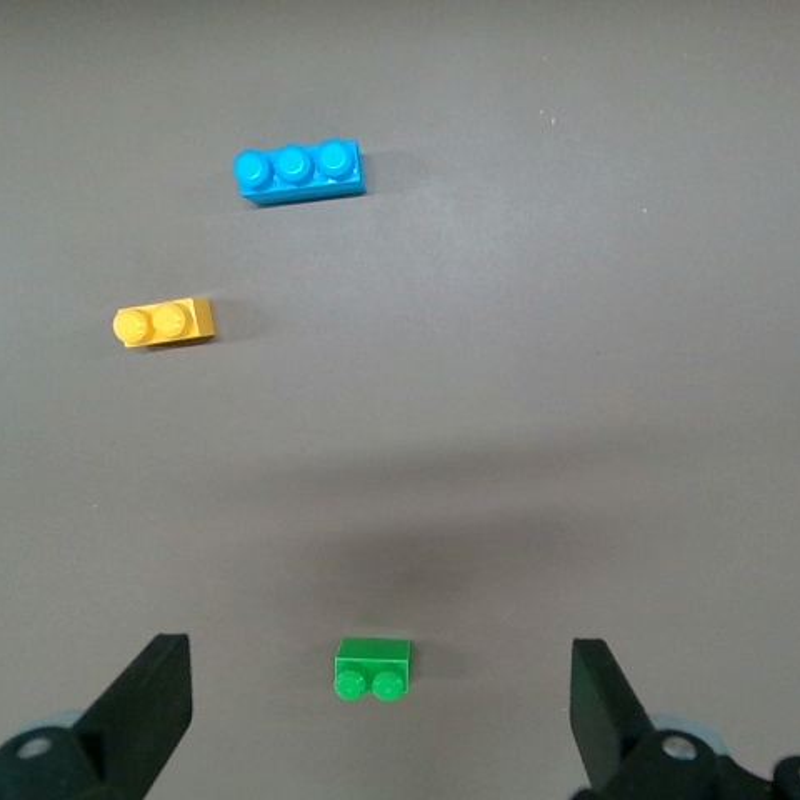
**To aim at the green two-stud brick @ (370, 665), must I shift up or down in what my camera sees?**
down

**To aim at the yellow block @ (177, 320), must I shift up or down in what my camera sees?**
up

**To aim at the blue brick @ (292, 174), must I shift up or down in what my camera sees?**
up

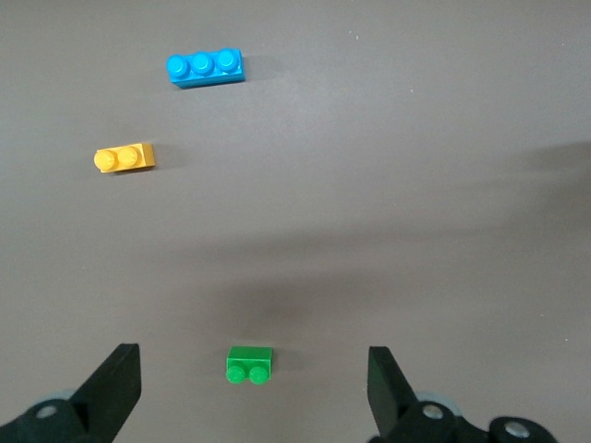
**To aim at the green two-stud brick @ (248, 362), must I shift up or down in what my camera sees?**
down

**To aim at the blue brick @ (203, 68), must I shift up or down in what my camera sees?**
up

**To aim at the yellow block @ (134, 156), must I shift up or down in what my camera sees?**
up

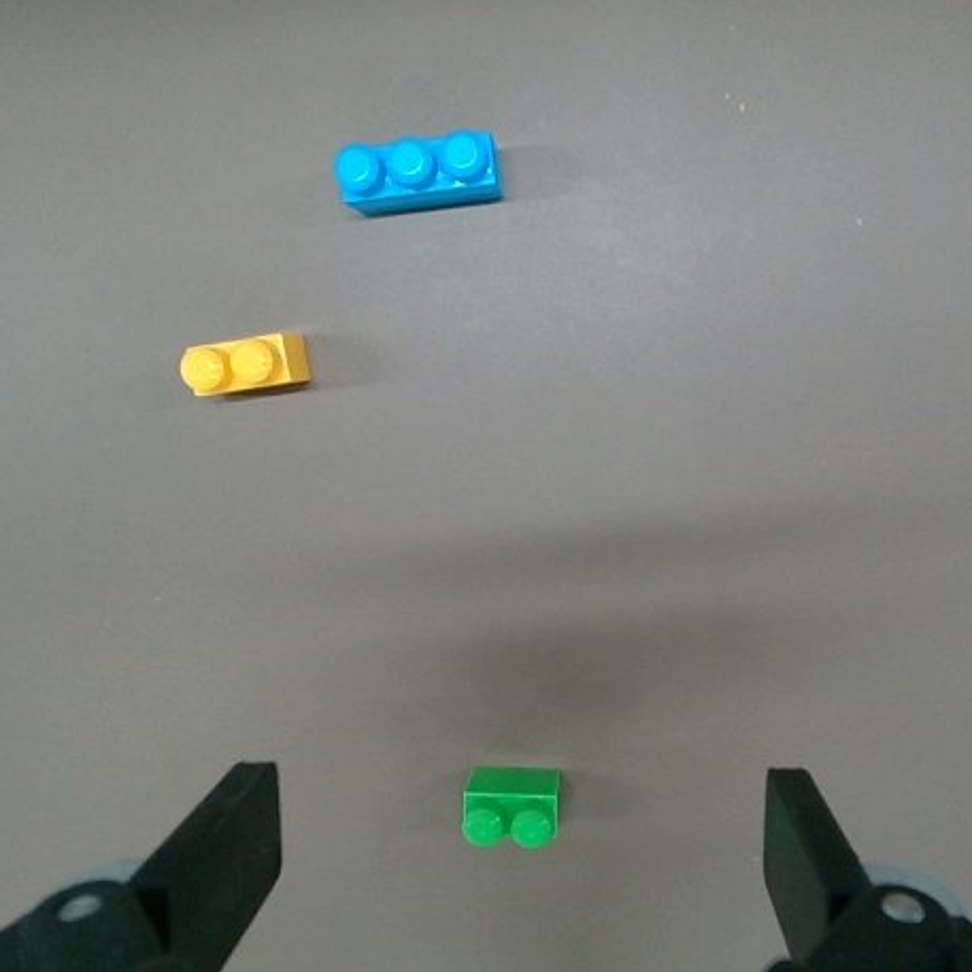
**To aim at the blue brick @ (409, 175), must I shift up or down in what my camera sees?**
up

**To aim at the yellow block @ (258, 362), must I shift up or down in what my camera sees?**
up

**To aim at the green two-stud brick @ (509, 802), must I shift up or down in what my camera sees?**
down

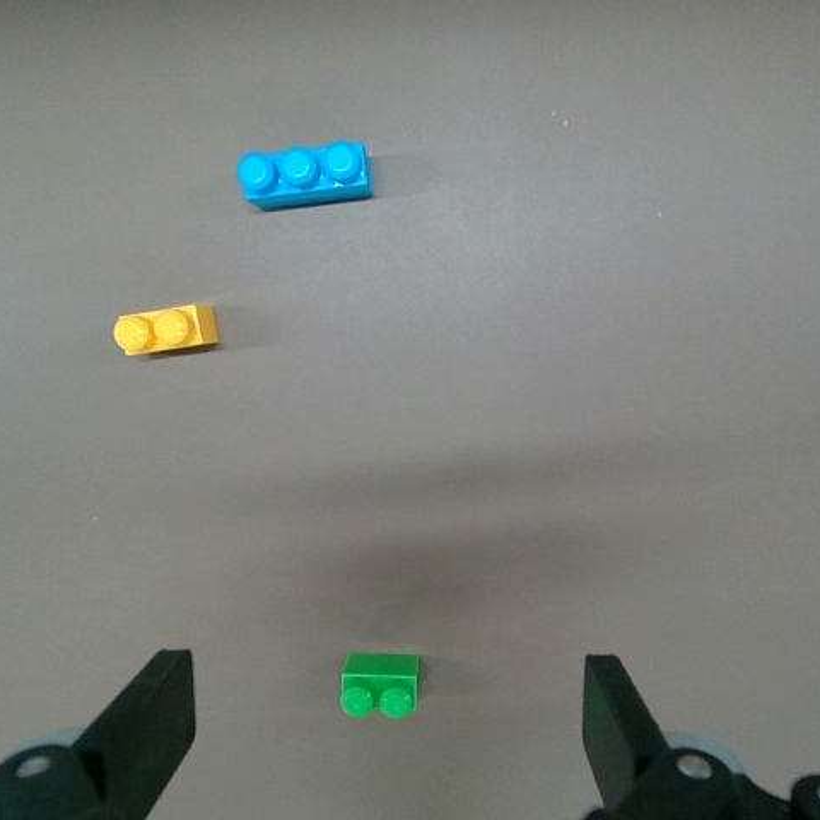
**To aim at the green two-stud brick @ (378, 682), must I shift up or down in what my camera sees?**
down

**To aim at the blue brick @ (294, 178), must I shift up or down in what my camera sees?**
up

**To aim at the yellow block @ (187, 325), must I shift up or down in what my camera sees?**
up

